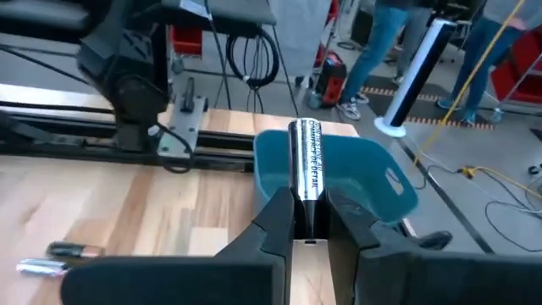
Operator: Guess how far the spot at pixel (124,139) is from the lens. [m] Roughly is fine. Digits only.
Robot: 0.37
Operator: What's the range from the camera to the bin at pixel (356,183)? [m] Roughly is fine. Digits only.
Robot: 0.45
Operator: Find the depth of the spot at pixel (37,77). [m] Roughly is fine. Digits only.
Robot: 1.65
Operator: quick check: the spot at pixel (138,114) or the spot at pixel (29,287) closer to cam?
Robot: spot at pixel (29,287)
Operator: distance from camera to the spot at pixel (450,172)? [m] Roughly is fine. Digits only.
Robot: 2.12
